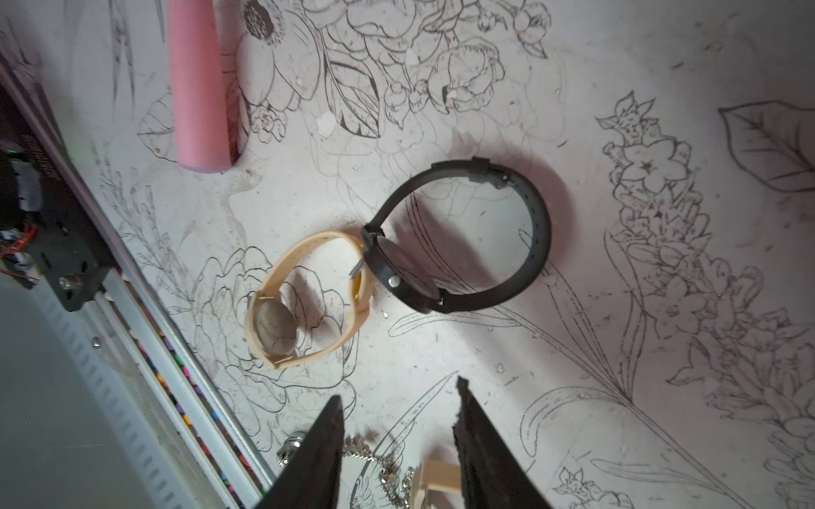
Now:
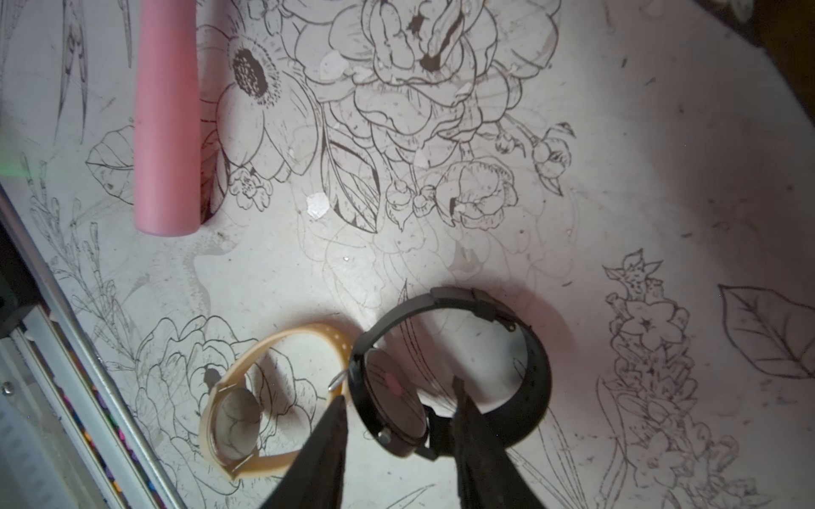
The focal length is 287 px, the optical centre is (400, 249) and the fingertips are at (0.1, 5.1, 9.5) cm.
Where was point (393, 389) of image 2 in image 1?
[404, 263]
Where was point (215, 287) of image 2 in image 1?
[249, 220]
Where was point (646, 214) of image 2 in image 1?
[632, 55]
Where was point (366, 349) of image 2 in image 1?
[378, 226]
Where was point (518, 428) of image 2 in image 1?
[524, 281]
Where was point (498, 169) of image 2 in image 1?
[483, 47]
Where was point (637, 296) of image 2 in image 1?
[634, 140]
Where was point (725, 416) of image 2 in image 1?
[743, 246]
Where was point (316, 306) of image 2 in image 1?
[334, 218]
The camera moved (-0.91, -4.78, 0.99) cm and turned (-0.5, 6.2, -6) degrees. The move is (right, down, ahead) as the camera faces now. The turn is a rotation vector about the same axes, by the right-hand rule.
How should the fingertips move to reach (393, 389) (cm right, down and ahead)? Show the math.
Match in image 1: (404, 263)
Lens distortion: small
Corrected for the turn = (404, 263) rotated by (0.5, -6.2, 6) degrees = (372, 259)
Shift in y = 259 - 389 = -130 px
Pixels from centre = 259 - 249 = 10 px
Depth = (focal length * move down - pixels from centre * move ahead) / shift = (287 * (-4.78) - 10 * 0.99) / (-130) = (-1371.86 - 9.9) / (-130) = -1381.76 / (-130) = 10.6 cm
Right of the camera ~ -0.2 cm
Down from the camera ~ 4.8 cm
From the fingertips = (right, down, depth) - fingertips = (-0.2, 4.8, 10.6) - (0.1, 5.1, 9.5) = (-0.3, -0.3, 1.1) cm
Between the fingers? maybe
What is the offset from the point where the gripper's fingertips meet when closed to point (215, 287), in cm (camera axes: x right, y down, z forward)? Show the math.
Match in image 1: (249, 220)
Lens distortion: small
Corrected for the turn = (249, 220) rotated by (0.5, -6.2, 6) degrees = (211, 197)
Shift in y = 197 - 287 = -90 px
Pixels from centre = 197 - 249 = -52 px
Depth = (focal length * move down - pixels from centre * move ahead) / shift = (287 * (-4.78) - (-52) * 0.99) / (-90) = (-1371.86 - (-51.48)) / (-90) = -1320.38 / (-90) = 14.7 cm
Right of the camera ~ -9.4 cm
Down from the camera ~ 1.8 cm
From the fingertips = (right, down, depth) - fingertips = (-9.4, 1.8, 14.7) - (0.1, 5.1, 9.5) = (-9.5, -3.3, 5.2) cm
Between the fingers? no
